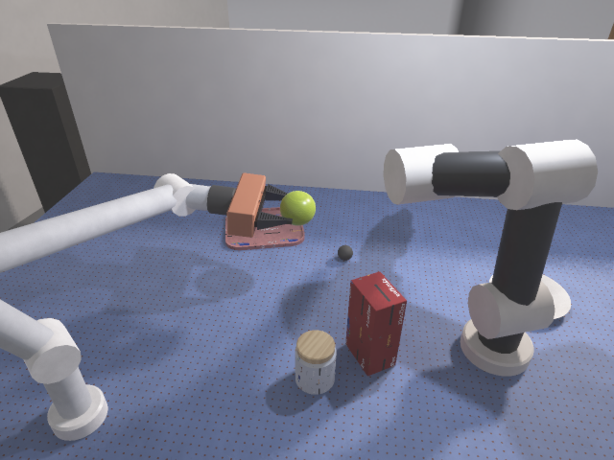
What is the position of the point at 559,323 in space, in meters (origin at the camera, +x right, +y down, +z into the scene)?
(0.549, 0.203, 0.959)

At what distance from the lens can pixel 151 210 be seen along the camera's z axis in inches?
32.32

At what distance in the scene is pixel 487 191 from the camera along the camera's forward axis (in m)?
0.73

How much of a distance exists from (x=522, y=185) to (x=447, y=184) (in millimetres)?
122

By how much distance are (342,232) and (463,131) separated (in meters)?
0.47

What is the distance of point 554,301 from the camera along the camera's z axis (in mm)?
1004

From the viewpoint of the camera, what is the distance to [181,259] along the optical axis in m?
1.14

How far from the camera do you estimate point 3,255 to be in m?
0.58

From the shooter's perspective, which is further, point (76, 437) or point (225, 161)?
point (225, 161)

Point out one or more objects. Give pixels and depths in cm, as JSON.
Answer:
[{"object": "jar", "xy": [315, 361], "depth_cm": 75.6}, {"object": "box", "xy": [374, 322], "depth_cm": 76.0}]

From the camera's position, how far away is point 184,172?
1.50 m

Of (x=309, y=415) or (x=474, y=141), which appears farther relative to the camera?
(x=474, y=141)

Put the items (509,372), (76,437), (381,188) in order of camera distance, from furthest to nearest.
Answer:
(381,188) > (509,372) > (76,437)

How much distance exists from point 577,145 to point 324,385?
57.3 cm

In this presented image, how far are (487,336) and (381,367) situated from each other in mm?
205

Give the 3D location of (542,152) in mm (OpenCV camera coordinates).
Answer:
(352, -115, 660)

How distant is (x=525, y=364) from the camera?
2.734ft

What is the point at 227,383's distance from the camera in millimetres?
827
